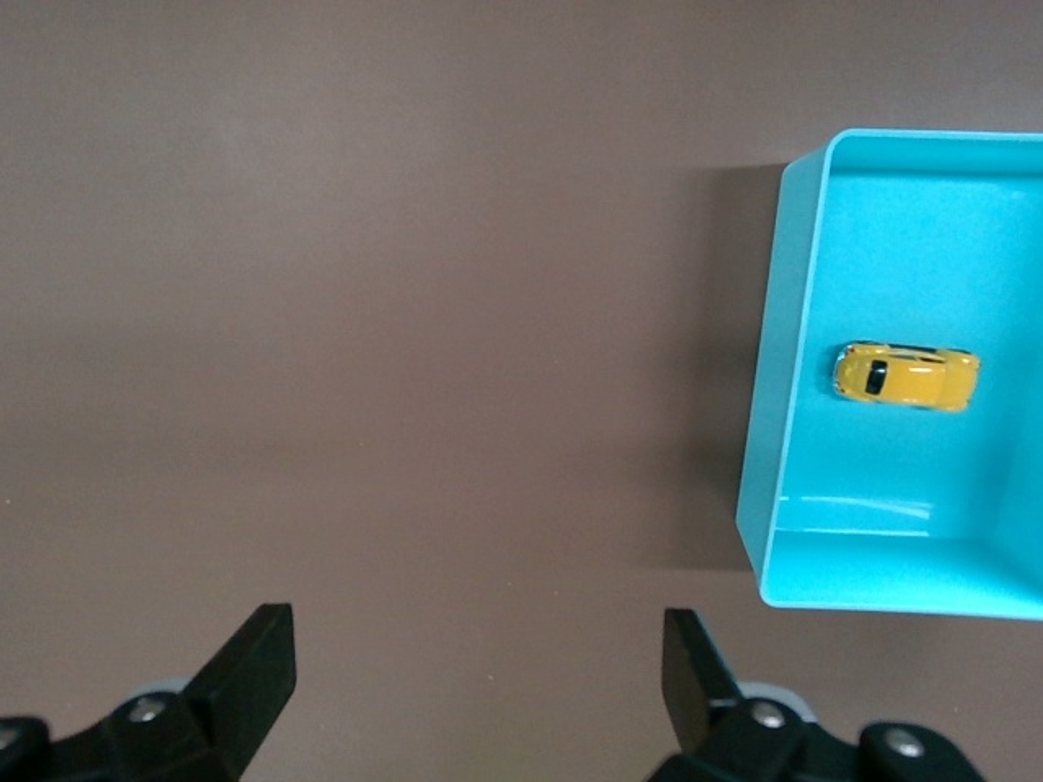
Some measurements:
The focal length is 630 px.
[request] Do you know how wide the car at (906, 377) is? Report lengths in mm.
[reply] 44
